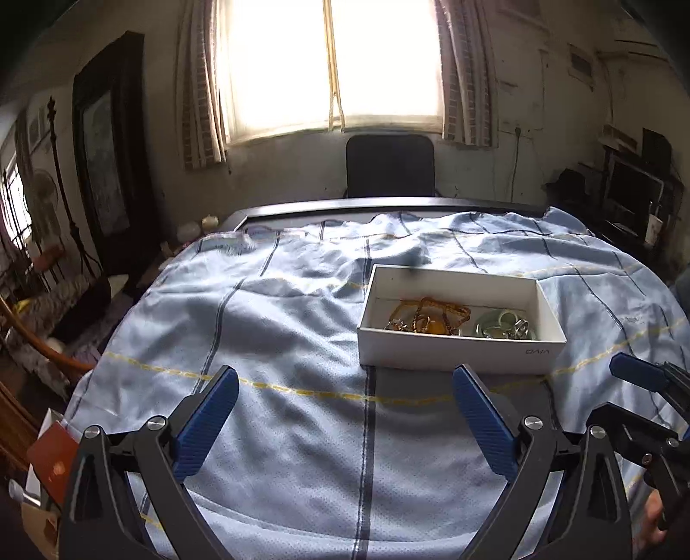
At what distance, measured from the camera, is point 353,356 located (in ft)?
0.789

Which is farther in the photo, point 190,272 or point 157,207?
point 157,207

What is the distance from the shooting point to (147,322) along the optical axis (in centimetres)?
26.1

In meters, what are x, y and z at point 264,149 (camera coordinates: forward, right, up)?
(1.145, -0.412, 0.724)

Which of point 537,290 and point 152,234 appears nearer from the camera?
point 537,290

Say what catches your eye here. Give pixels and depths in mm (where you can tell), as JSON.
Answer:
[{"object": "white cardboard box", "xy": [457, 350], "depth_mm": 196}, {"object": "black chair", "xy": [390, 166], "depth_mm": 1138}, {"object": "dark-edged table", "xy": [345, 206], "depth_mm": 571}, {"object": "blue cloth", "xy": [267, 327], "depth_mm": 253}, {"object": "amber bead necklace", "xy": [426, 315]}, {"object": "dark cabinet", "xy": [108, 150]}]

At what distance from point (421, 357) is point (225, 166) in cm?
139.8

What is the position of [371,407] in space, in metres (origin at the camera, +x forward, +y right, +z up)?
(0.193, 0.020, -0.089)

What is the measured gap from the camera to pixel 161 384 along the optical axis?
0.677 ft

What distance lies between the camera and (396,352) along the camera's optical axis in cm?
21.0

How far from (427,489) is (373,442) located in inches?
2.12

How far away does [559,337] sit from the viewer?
6.92 inches

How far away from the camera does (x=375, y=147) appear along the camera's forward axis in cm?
110.4

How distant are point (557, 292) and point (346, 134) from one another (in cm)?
116.1

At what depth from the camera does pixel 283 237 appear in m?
0.453

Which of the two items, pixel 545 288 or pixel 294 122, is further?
pixel 294 122

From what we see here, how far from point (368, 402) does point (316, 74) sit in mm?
1363

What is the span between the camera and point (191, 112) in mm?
857
